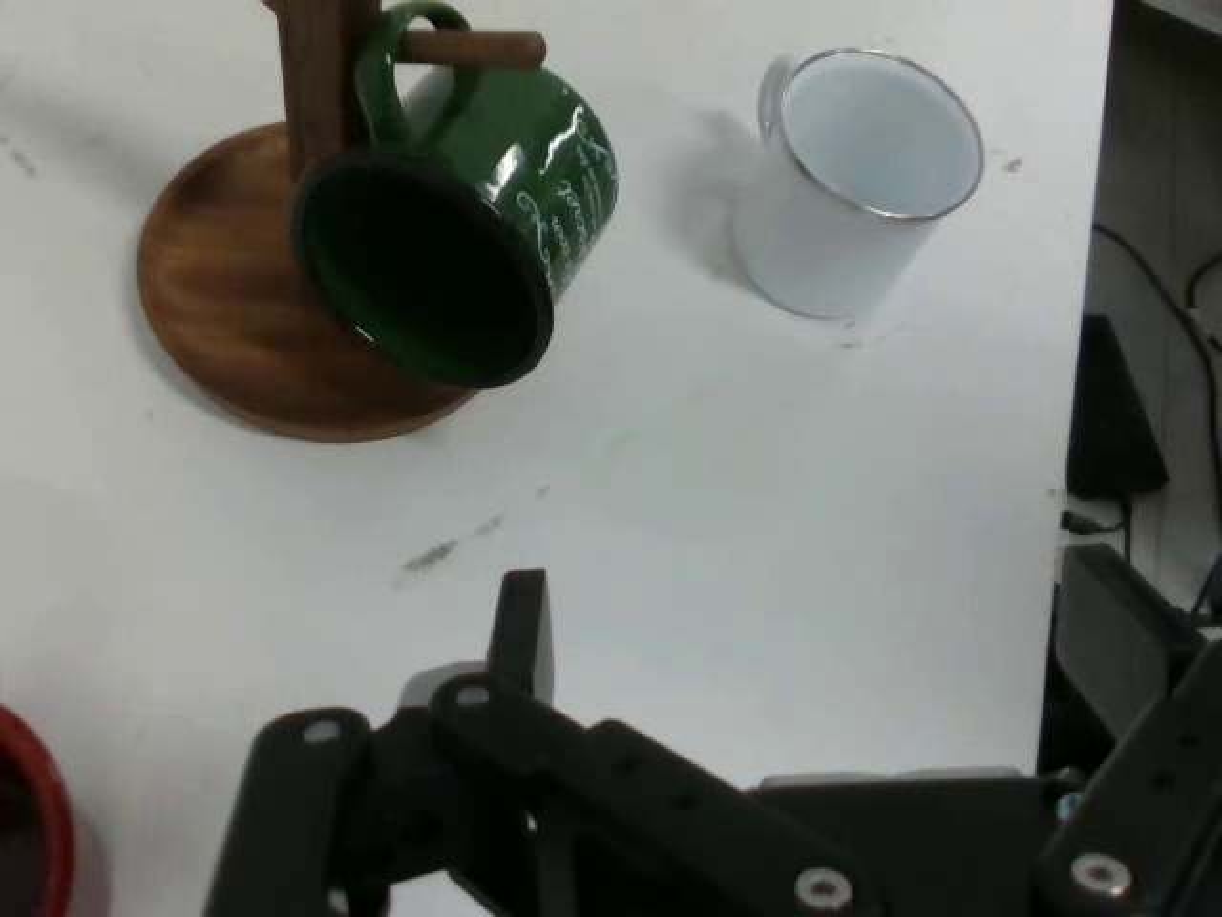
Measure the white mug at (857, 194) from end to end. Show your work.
Actual size ≈ 10.6 cm
Opposite edges: (833, 316), (886, 54)
Size in the image = √((886 − 833)² + (316 − 54)²) = 267 px
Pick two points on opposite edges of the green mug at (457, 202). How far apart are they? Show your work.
Actual size ≈ 7.6 cm
Opposite edges: (354, 152), (581, 262)
Size in the image = √((581 − 354)² + (262 − 152)²) = 252 px
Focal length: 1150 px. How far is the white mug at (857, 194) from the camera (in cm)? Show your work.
Depth = focal length × actual size ÷ size in the image = 1150 × 10.6 ÷ 267 = 45.7 cm
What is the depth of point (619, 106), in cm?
53.2
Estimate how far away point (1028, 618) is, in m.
0.462
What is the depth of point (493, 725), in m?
0.128
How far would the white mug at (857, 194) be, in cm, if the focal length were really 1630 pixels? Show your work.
Depth = focal length × actual size ÷ size in the image = 1630 × 10.6 ÷ 267 = 64.7 cm
